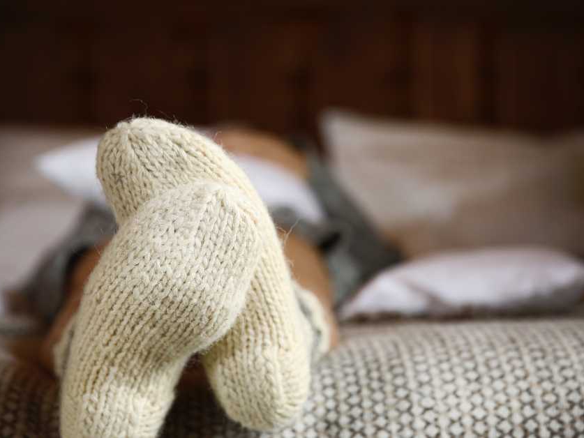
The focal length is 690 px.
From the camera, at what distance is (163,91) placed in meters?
1.74

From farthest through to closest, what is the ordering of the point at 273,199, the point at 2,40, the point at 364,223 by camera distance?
the point at 2,40 > the point at 364,223 > the point at 273,199

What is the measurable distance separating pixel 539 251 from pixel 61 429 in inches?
25.2

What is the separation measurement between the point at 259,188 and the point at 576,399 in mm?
507

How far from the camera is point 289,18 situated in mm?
1750

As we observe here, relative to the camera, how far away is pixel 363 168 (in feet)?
4.75

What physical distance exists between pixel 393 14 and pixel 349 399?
1397mm

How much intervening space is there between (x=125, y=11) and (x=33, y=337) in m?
1.14

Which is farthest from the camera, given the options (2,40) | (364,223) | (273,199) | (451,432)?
(2,40)

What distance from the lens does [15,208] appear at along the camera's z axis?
1283mm

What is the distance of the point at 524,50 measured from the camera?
1.75m

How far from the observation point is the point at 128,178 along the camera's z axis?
1.64 ft

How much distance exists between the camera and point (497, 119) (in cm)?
176

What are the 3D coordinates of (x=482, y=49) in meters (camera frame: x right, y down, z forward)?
(0.49, -0.43, 1.75)

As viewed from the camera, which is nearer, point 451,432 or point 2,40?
point 451,432

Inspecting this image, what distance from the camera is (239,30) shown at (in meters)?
1.75

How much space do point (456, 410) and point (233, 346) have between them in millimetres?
180

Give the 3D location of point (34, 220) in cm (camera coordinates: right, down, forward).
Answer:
(-46, 0, 124)

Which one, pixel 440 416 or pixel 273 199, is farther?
pixel 273 199

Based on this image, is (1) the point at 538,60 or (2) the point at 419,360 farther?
(1) the point at 538,60

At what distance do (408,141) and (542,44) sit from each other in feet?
1.79

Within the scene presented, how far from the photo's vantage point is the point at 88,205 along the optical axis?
983 mm

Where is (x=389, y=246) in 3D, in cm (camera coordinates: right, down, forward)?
(17, 5, 122)
